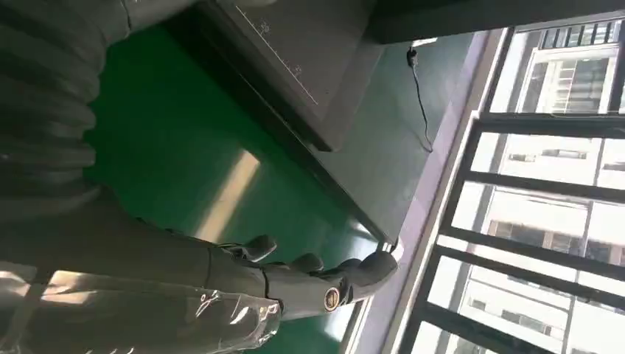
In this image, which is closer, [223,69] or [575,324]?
[223,69]

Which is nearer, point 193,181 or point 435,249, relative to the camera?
point 193,181

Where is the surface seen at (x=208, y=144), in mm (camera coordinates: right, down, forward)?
(-98, -33, 300)

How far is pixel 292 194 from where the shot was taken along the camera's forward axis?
39.3cm

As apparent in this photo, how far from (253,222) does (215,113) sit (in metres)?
0.125

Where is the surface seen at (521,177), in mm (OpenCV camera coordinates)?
(1340, -13, 2033)

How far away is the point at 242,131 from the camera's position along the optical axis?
326 mm

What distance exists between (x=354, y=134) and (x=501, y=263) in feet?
6.551

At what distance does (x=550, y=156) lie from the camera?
200.8cm

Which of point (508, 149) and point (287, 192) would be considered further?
point (508, 149)

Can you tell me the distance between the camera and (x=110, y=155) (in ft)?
0.779

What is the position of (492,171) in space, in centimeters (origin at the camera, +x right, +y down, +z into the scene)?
(122.0, -5.3, 215.1)

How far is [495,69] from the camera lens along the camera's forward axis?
2104 millimetres

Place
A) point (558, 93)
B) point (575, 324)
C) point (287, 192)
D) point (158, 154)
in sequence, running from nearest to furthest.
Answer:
1. point (158, 154)
2. point (287, 192)
3. point (575, 324)
4. point (558, 93)

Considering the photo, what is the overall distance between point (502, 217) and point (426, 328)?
867 mm

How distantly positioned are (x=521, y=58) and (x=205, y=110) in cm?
289.2

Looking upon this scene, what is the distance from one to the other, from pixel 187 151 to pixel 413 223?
168.0 centimetres

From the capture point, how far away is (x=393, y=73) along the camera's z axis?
425 millimetres

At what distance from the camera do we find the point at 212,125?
300mm

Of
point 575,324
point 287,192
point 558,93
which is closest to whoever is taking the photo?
point 287,192

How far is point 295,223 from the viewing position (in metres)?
0.408

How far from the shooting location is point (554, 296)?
177.9cm

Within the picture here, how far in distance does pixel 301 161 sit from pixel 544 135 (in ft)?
7.467
